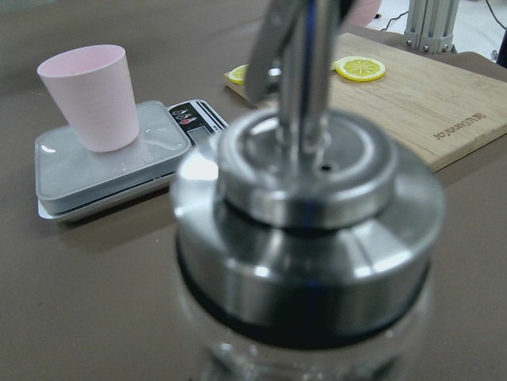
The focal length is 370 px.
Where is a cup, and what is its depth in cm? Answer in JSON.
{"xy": [87, 79], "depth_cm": 30.4}
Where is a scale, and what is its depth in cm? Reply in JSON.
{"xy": [80, 182], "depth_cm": 33.1}
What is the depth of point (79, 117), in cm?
32.9
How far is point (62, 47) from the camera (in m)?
0.82
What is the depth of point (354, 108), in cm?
41.9
